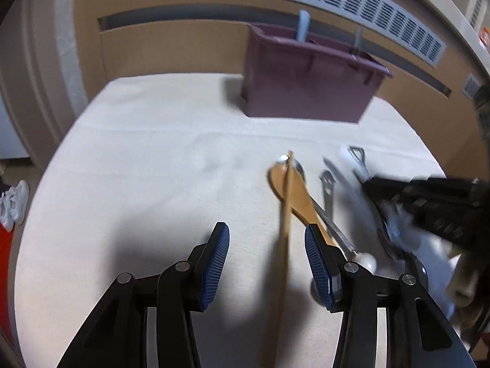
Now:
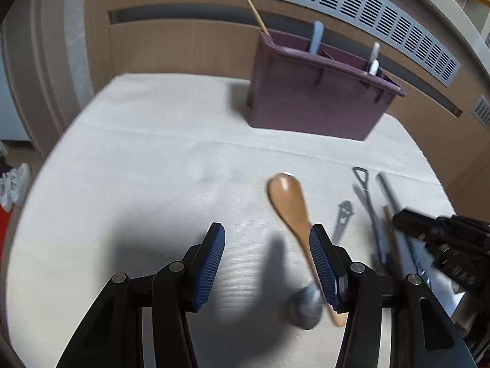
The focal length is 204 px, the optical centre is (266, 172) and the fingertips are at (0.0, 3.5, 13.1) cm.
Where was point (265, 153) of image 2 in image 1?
[264, 140]
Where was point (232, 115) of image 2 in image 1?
[229, 107]
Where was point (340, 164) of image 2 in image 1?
[337, 146]
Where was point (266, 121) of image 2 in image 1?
[262, 110]
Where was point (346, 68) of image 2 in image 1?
[334, 53]
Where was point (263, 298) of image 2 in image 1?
[268, 289]
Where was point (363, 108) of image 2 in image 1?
[354, 90]
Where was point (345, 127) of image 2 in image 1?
[338, 110]
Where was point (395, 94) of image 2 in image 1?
[384, 75]
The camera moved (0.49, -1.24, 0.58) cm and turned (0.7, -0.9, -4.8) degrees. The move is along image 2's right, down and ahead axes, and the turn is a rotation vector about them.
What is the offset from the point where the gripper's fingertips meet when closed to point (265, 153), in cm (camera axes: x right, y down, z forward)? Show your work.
Match in image 1: (264, 140)
Lens distortion: too large to triangulate
Depth by eye: about 21.7 cm
Right of the camera = (x - centre x) * depth / focal length = (265 - 266) * 21.7 / 204 = -0.1 cm
Down from the camera = (y - centre y) * depth / focal length = (153 - 172) * 21.7 / 204 = -2.0 cm
Offset = (right, down, depth) - fingertips = (-0.1, -2.0, 21.7) - (0.0, 3.5, 13.1) = (-0.1, -5.5, 8.6) cm
Is that point where the fingertips would close? no
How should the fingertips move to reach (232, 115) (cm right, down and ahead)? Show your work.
Match in image 1: (229, 107)
Lens distortion: small
Corrected for the turn = (229, 107) rotated by (-0.7, 0.9, 4.8) degrees = (238, 107)
Disparity in y = 107 - 115 = -8 px, too small to triangulate
Depth by eye: about 24.4 cm
Right of the camera: about -4.1 cm
Down from the camera: about -7.1 cm
Offset = (right, down, depth) - fingertips = (-4.1, -7.1, 24.4) - (0.0, 3.5, 13.1) = (-4.1, -10.6, 11.3) cm
Is that point where the fingertips would close? no
